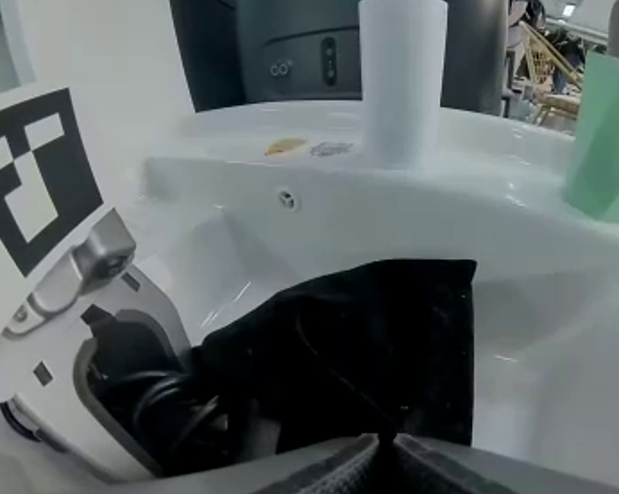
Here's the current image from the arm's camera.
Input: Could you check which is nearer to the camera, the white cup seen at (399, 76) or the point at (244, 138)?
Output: white cup seen at (399, 76)
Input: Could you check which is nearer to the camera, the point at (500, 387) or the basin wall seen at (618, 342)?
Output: basin wall seen at (618, 342)
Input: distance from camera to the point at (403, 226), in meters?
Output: 0.190
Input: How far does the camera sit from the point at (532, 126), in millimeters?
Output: 167
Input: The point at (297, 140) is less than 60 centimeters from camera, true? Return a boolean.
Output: true
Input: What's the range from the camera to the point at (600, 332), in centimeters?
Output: 10.2
